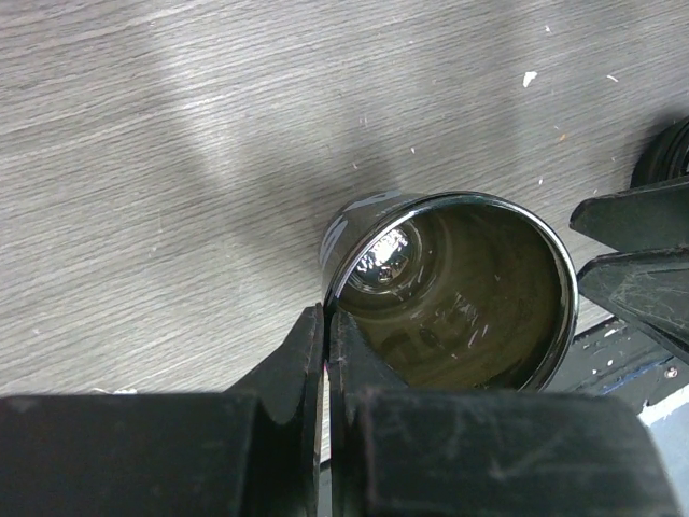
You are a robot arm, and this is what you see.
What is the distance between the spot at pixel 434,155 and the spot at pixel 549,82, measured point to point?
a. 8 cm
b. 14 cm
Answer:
a
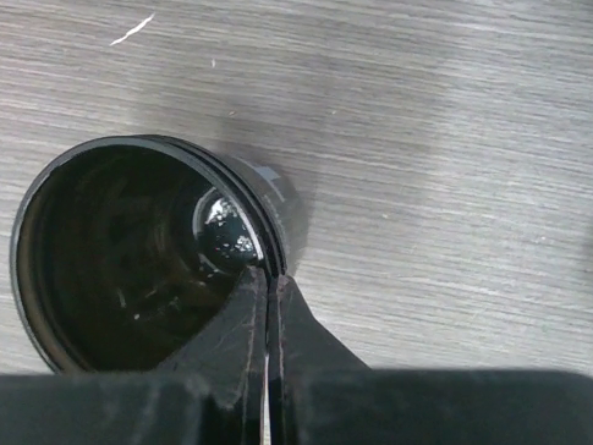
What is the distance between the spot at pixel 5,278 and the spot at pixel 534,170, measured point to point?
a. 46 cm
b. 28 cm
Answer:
b
